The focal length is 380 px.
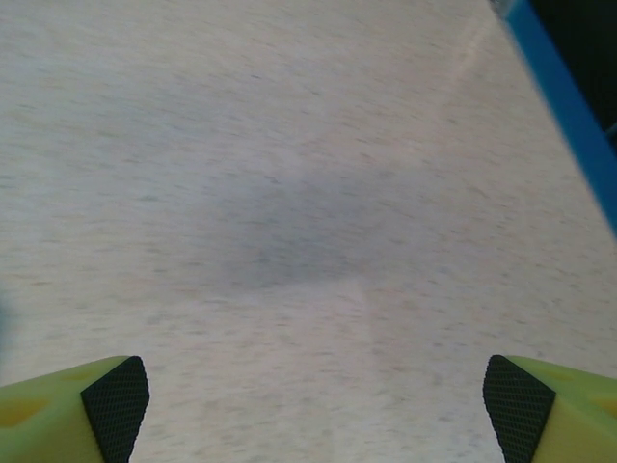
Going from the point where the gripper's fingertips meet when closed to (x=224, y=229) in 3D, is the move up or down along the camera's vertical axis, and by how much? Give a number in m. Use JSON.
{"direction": "up", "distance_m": 0.039}

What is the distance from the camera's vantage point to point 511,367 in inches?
3.23

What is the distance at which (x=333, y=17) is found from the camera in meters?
0.411

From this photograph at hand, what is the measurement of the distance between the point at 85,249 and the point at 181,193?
0.263ft

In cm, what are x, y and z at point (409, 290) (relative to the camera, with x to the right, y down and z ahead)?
(7.7, 4.3, 29.2)

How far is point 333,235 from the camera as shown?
0.303 m

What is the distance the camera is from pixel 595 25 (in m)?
0.416

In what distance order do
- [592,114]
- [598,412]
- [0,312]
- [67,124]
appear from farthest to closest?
1. [592,114]
2. [67,124]
3. [0,312]
4. [598,412]

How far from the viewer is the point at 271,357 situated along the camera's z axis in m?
0.259

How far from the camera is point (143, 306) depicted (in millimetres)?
262

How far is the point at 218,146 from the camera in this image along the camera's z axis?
32.3 cm

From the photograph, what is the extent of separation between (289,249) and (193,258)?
0.237 ft

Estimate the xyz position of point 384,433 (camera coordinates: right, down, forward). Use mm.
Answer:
(49, 131, 248)

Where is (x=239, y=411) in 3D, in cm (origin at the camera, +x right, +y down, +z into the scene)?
(-4.5, 11.4, 24.3)

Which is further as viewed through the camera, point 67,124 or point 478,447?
point 67,124

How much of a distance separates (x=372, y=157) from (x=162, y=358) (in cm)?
23.4

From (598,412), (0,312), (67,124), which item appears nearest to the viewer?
(598,412)

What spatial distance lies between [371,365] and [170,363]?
0.137 meters

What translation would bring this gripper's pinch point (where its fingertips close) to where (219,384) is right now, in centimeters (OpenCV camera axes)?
(-6.1, 6.4, 15.5)

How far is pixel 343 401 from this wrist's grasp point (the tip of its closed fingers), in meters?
0.179

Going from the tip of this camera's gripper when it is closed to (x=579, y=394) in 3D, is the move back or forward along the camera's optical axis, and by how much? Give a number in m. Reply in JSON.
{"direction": "back", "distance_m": 0.025}

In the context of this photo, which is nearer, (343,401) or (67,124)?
(343,401)

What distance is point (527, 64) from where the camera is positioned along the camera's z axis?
0.449 meters

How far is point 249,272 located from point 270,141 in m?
0.122

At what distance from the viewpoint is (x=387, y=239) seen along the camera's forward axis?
30.8 centimetres

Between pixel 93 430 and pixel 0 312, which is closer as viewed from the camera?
pixel 93 430
